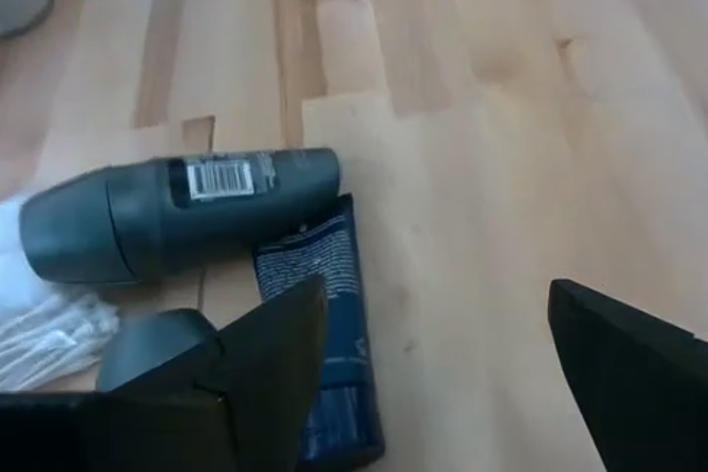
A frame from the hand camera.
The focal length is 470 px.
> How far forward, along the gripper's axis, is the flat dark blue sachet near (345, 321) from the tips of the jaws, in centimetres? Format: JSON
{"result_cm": 3.6}
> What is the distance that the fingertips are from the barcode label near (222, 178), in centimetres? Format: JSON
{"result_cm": 10.3}
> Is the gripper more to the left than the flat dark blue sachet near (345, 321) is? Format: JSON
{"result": false}
